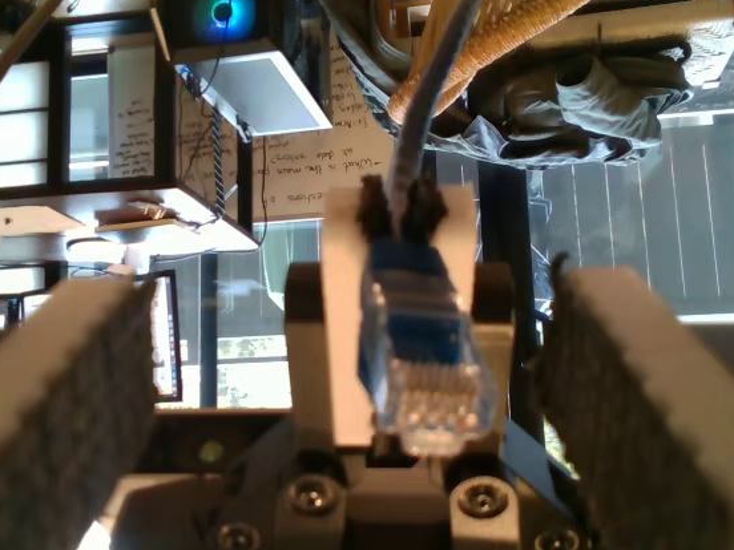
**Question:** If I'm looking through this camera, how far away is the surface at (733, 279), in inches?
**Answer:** I'd estimate 122.2 in.

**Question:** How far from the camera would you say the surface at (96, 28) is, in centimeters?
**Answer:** It's roughly 261.8 cm from the lens.

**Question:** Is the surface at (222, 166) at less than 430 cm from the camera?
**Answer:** Yes

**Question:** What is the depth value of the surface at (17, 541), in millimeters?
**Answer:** Maybe 78 mm.

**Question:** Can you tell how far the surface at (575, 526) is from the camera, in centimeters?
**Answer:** About 12.1 cm from the camera.

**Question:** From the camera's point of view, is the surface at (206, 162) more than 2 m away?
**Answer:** Yes

